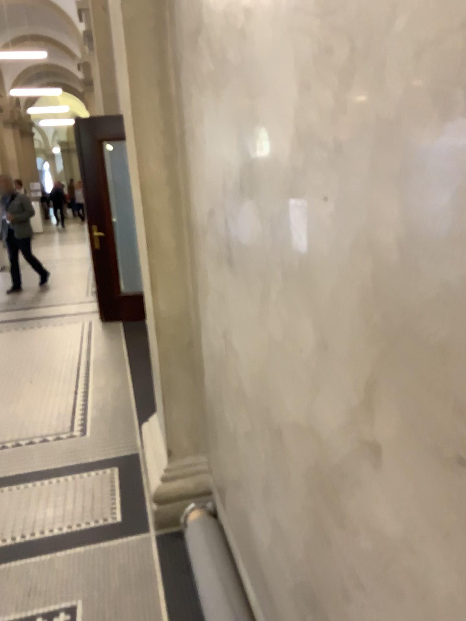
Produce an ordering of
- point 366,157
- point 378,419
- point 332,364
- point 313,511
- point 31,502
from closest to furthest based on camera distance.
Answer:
point 366,157 < point 378,419 < point 332,364 < point 313,511 < point 31,502

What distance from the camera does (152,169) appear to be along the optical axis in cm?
203

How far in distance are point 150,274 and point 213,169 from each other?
739 millimetres

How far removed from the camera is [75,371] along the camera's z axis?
4.34 metres

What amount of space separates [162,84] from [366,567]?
179 centimetres

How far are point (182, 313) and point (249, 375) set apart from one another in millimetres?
889

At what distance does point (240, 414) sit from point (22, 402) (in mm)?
2786

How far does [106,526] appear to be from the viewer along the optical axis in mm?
2332

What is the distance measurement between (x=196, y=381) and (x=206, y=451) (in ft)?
1.02

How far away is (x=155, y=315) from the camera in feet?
7.07

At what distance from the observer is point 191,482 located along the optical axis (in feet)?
7.56

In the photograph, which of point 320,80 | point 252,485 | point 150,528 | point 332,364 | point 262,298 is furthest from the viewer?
point 150,528

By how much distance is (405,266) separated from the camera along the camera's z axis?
1.93 ft

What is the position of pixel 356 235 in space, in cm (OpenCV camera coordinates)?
(17, -10, 69)

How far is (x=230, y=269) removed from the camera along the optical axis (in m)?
1.40

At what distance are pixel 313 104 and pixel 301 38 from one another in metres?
0.11

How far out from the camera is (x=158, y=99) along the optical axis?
1.98 m

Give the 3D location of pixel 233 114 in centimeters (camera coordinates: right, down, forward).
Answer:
(0, -46, 121)

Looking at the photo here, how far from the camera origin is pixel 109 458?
9.55ft

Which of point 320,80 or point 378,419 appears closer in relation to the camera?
point 378,419

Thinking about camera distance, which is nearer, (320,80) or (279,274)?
(320,80)

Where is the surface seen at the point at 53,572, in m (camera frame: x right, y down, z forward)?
(-0.73, 1.07, 2.08)

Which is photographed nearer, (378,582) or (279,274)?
(378,582)
